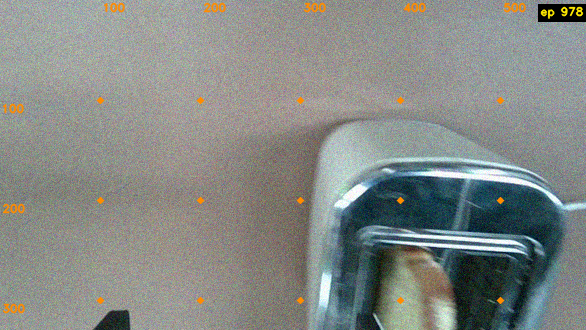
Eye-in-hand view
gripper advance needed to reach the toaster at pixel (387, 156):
10 centimeters.
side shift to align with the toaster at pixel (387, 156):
Right 9 centimeters.
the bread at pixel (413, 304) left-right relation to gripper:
Right.
